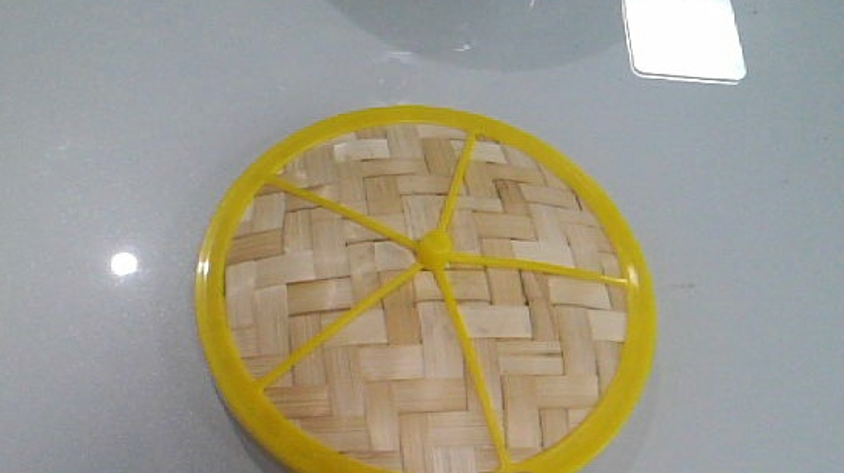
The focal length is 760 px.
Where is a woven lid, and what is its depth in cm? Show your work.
Position in the image: (428, 313)
Endpoints: (209, 356), (640, 253)
Size in the image = √((640 − 209)² + (356 − 253)²) = 443 px
True size ≈ 21.8 cm
Depth = focal length × true size / size in the image = 760 × 21.8 / 443 = 37.4 cm
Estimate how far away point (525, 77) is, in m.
0.458
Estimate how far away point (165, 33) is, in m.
0.456
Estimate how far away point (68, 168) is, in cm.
40.9
